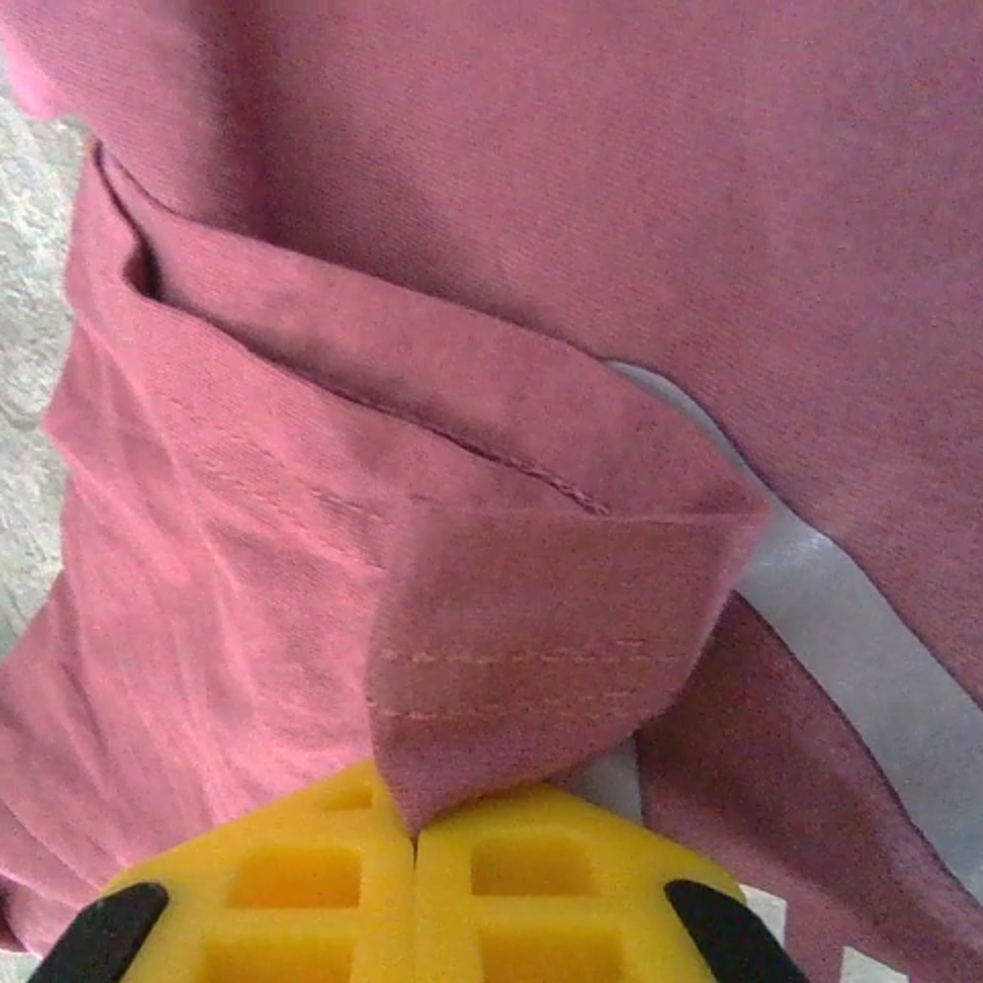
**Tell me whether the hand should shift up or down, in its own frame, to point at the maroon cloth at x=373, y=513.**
up

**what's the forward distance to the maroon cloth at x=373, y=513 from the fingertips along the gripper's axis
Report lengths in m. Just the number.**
0.019

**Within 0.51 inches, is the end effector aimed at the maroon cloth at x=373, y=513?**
no

